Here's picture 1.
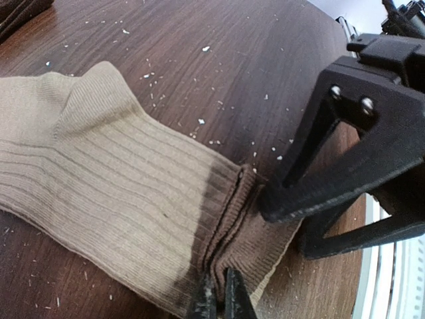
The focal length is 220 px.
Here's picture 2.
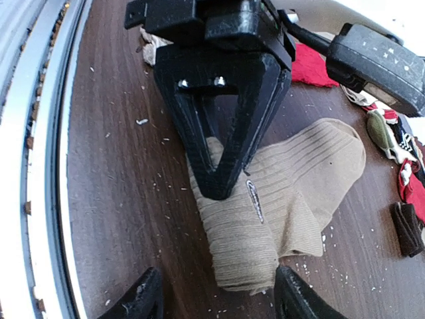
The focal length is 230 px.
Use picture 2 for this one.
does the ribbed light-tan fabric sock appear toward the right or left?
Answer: Right
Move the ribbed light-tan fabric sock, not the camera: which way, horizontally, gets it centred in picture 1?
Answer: Right
